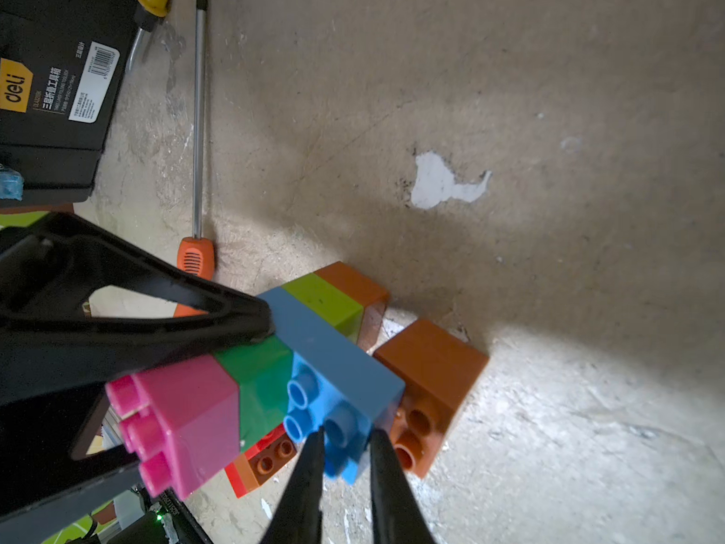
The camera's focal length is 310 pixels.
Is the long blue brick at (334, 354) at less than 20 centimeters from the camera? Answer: Yep
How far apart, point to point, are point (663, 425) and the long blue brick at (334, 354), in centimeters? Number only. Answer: 10.2
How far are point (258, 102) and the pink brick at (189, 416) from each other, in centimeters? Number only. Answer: 16.1
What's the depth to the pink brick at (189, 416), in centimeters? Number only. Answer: 7.8
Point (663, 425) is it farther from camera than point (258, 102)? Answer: Nope
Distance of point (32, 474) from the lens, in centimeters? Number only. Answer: 8.6
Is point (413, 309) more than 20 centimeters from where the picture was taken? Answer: Nope
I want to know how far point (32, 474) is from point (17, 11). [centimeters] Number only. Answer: 27.2
